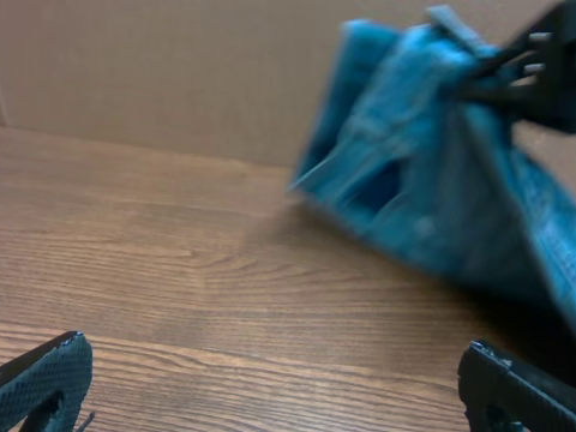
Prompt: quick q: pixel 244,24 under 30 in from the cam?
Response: yes

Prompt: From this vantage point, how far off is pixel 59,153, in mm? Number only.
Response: 552

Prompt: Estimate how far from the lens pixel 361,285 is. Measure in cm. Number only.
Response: 39.6

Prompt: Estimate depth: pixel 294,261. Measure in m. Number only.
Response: 0.413

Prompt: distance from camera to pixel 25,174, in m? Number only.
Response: 0.484

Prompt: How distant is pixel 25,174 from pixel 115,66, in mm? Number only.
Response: 191

